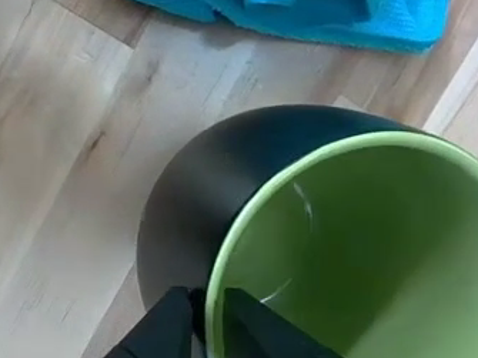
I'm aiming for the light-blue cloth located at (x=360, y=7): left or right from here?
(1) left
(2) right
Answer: (2)
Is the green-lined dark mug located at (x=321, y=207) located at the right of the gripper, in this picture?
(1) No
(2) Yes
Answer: (2)
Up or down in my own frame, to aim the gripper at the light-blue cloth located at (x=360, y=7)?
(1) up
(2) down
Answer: (1)
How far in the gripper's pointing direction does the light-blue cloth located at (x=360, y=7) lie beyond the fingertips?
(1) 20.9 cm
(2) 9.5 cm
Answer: (2)
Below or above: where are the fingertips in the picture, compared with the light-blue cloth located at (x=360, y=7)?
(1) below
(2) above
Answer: (1)
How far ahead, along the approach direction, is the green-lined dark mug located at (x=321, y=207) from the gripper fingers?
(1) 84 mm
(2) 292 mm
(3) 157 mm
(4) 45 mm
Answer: (1)
